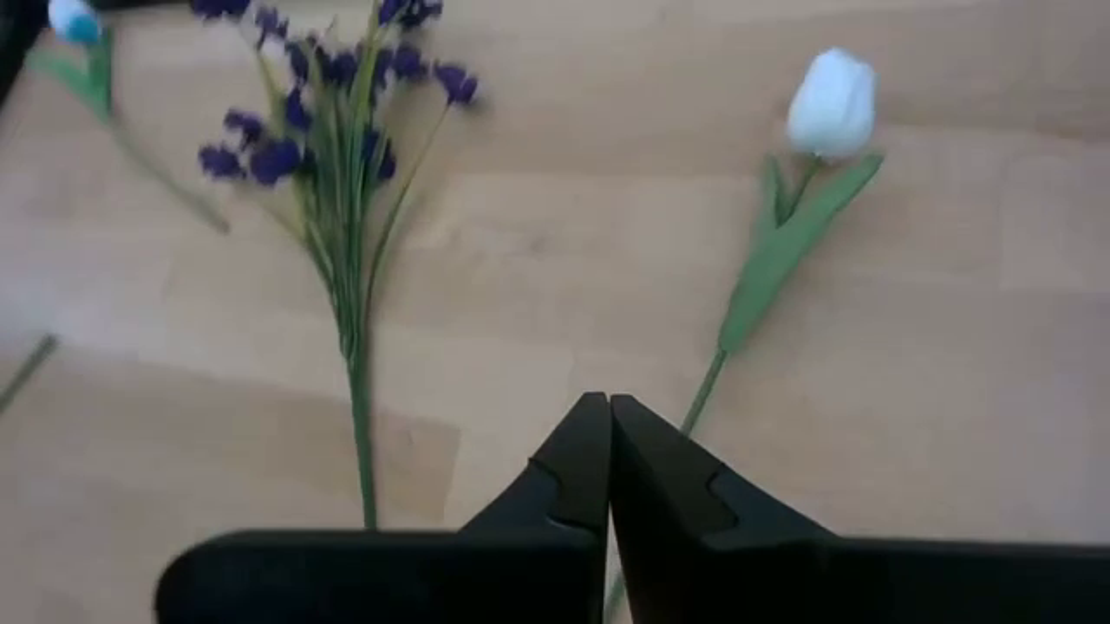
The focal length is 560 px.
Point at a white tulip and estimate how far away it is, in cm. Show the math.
Location: (829, 123)
Endpoints: (821, 157), (849, 55)
Size in the image = √((849 − 821)² + (157 − 55)²) = 106 px
Physical size ≈ 4.4 cm
Depth = focal length × physical size / size in the image = 560 × 4.4 / 106 = 23.2 cm
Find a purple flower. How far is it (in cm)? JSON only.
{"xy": [274, 158], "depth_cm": 33.5}
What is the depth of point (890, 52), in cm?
26.7
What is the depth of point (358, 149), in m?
0.333
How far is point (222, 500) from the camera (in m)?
0.311
